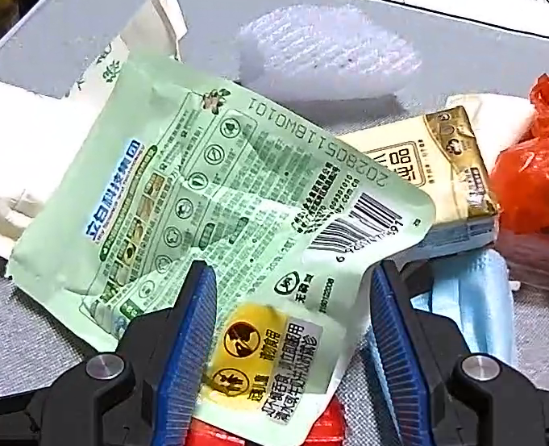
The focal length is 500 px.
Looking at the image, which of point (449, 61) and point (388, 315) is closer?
point (388, 315)

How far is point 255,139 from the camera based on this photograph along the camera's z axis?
144 mm

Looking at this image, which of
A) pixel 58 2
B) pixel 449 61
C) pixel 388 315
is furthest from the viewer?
pixel 449 61

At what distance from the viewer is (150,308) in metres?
0.144

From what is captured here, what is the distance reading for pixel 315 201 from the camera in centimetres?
13.9

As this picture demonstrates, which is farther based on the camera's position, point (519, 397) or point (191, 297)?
point (191, 297)

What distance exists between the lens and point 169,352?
0.088 meters

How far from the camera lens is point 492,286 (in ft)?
0.531

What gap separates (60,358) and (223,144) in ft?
0.309

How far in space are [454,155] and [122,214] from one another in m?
0.115

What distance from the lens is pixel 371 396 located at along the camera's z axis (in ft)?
0.534

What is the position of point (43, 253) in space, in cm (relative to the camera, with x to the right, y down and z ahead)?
(-8.1, 1.3, 16.2)

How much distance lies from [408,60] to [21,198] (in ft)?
0.635

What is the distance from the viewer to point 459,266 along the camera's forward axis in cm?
17.1

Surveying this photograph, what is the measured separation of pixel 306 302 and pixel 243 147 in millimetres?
49

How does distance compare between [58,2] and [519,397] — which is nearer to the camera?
[519,397]

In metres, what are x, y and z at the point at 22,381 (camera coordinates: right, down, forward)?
(-0.086, 0.057, 0.151)

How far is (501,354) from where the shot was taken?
14.7 centimetres

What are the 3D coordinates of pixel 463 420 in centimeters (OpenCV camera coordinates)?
(3.0, 3.3, 7.2)

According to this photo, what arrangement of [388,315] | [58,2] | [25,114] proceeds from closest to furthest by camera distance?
1. [388,315]
2. [25,114]
3. [58,2]

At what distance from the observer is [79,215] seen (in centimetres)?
16.2

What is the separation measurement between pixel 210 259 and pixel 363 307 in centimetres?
4.5

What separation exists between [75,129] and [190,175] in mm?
71
